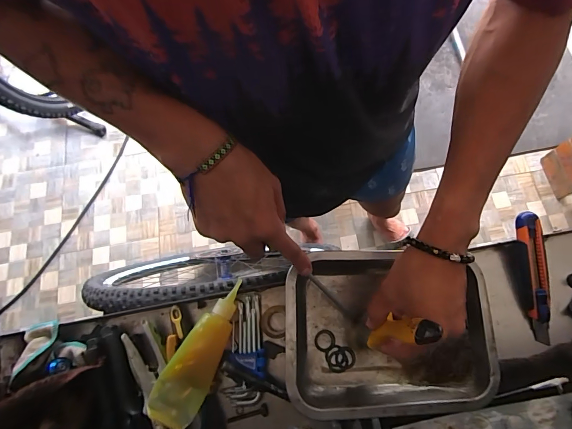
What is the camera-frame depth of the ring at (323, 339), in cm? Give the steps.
Edges: (325, 329), (325, 353)
Actual size parallel to the image plane ≈ 3.1 cm
Size in pixels = 353 - 329 = 24 px
Focal length ≈ 340 px
Distance = focal length · actual size / size in pixels = 340 · 3.1 / 24 = 43.9 cm
